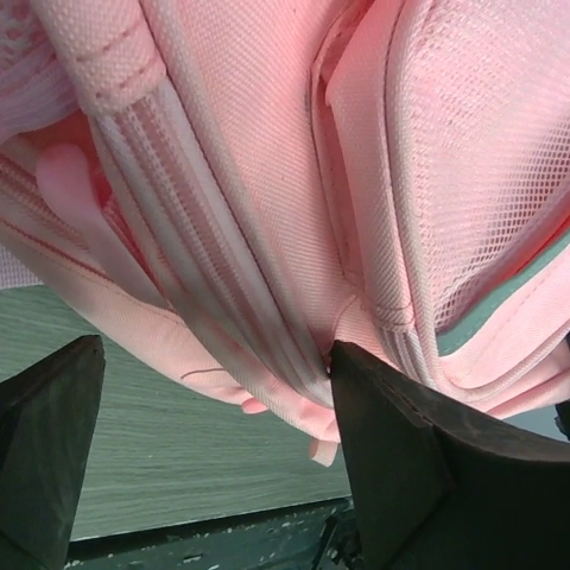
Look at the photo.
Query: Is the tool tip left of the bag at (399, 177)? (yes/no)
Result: yes
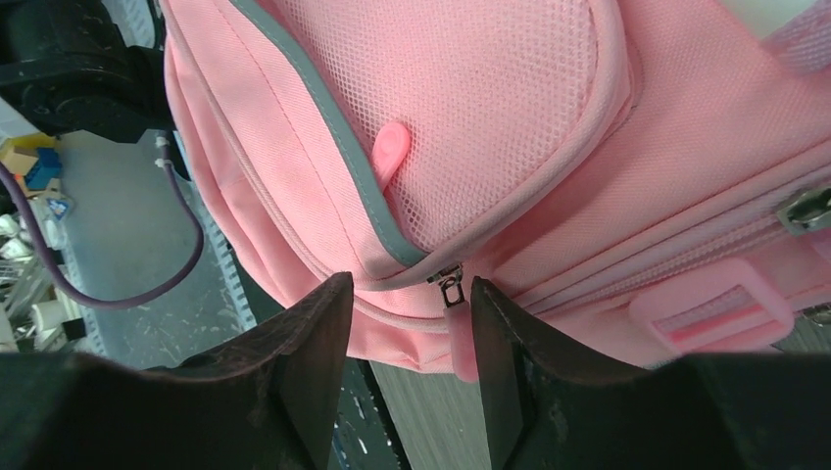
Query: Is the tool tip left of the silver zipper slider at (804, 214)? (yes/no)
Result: yes
